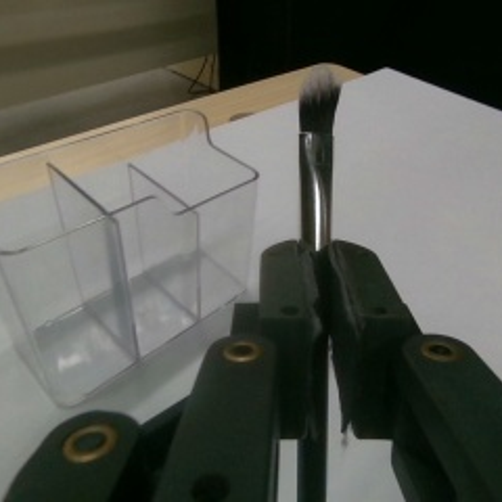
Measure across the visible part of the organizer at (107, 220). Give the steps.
Physical size: about 11.0 cm
Edge pixels: (81, 141), (170, 337)
Apparent size = sqrt((170 - 81)^2 + (337 - 141)^2) = 215 px
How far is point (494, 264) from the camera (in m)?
0.335
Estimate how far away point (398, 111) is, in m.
0.530
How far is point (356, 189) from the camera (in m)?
0.396
